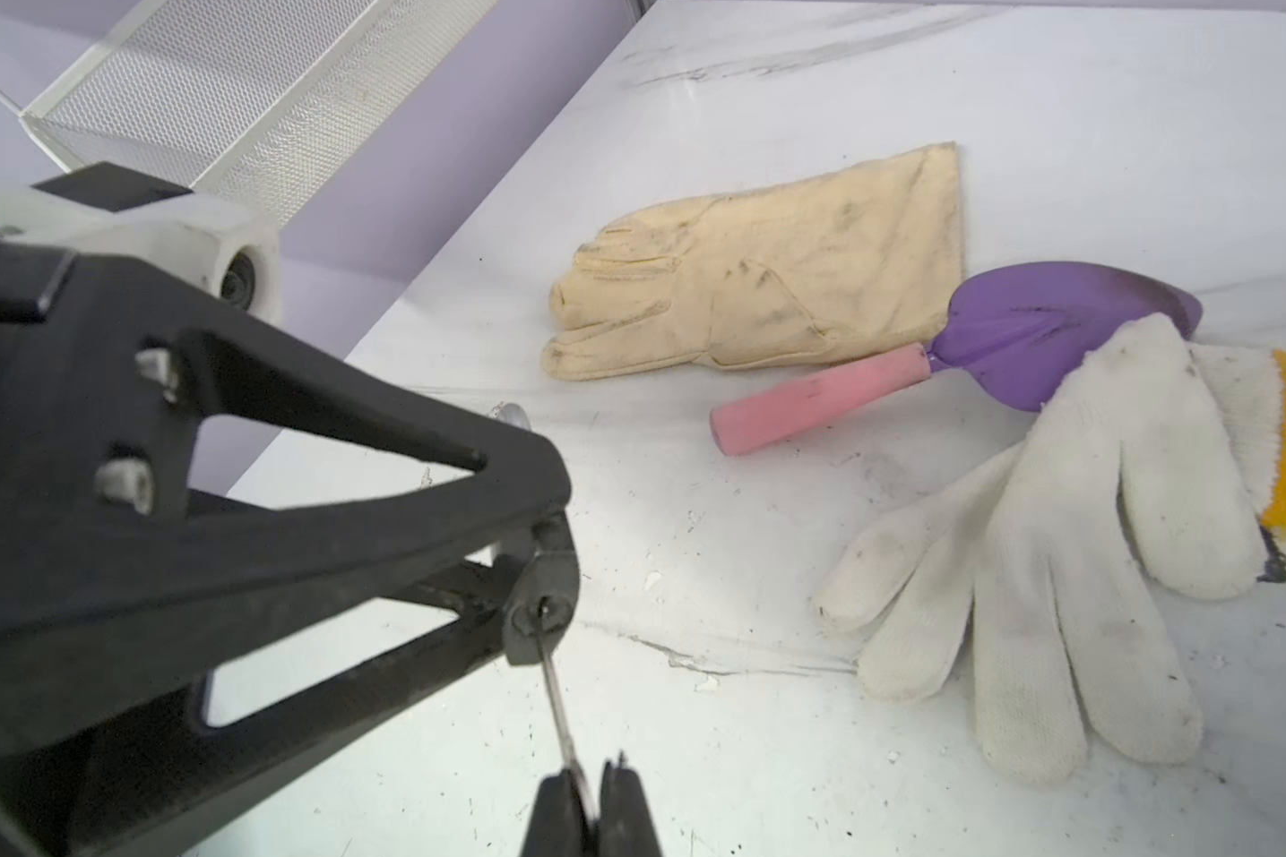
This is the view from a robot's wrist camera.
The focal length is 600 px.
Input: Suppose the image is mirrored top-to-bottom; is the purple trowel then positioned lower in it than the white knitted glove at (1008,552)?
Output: yes
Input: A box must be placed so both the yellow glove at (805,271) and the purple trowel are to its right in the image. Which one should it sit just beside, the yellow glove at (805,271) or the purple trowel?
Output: the yellow glove
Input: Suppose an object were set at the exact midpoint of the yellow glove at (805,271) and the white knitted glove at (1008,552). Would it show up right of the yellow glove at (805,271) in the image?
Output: yes
